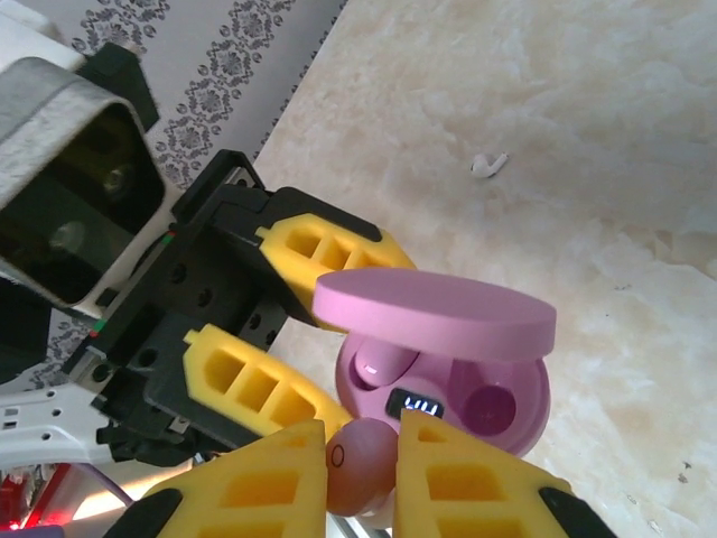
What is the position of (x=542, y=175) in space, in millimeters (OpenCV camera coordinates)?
(149, -80, 356)

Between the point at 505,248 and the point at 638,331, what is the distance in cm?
11.2

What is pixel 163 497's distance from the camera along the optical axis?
0.201 ft

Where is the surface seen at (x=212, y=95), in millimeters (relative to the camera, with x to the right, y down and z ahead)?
(-207, -252, 620)

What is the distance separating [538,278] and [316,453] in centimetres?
29.8

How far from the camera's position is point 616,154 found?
32.4 centimetres

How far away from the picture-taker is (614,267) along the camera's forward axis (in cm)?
30.3

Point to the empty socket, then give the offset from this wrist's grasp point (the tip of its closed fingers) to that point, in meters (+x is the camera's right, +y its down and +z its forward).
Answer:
(490, 409), offset (0.031, -0.002, 0.014)

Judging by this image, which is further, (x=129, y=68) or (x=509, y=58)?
(x=509, y=58)

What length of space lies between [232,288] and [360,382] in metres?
0.068

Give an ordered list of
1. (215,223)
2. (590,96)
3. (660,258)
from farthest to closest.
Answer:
1. (590,96)
2. (660,258)
3. (215,223)

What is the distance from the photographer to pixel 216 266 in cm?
15.6

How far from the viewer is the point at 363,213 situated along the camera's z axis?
0.468m

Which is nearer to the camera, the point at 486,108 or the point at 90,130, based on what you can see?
the point at 90,130

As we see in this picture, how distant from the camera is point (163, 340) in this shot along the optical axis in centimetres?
12.8

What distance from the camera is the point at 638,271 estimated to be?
294mm

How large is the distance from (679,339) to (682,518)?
0.101 meters

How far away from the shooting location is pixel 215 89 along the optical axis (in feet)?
2.030
